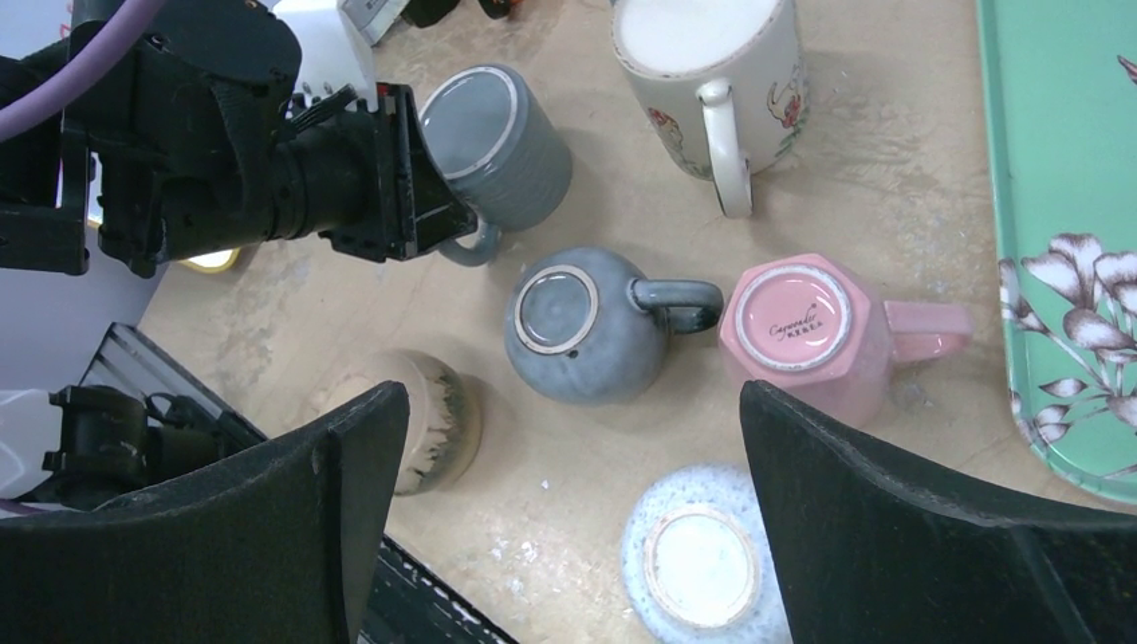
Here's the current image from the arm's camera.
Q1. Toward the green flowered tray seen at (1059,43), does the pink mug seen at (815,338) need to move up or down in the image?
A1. up

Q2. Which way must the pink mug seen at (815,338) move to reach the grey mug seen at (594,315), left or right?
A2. left

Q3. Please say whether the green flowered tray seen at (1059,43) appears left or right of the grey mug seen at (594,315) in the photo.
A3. right

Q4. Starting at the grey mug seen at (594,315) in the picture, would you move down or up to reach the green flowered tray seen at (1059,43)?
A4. up

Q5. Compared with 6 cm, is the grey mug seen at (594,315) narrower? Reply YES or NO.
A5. NO

